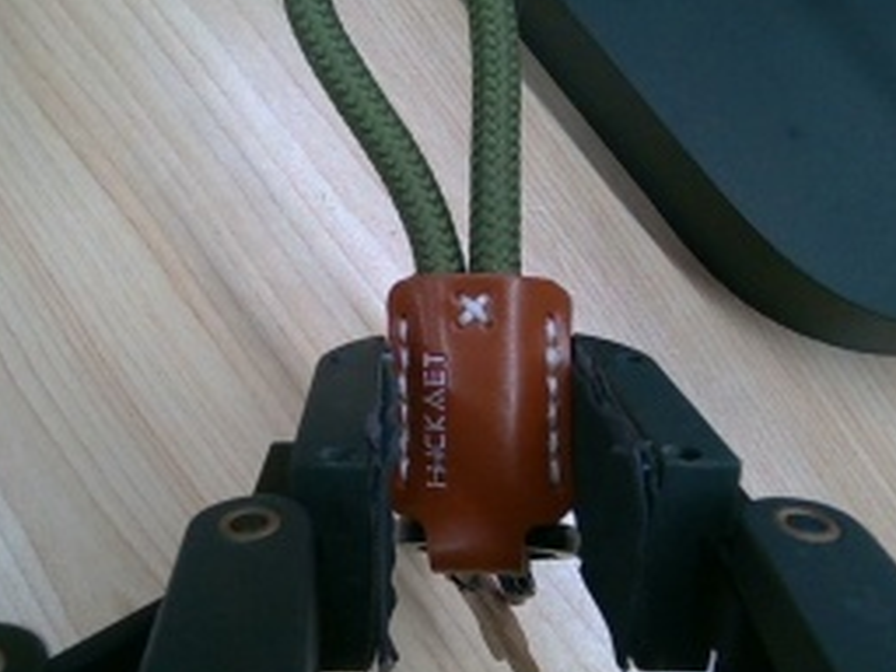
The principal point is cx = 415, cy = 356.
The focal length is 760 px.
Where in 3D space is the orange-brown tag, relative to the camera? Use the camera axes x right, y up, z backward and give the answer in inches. (0.3, 0.1, -3.7)
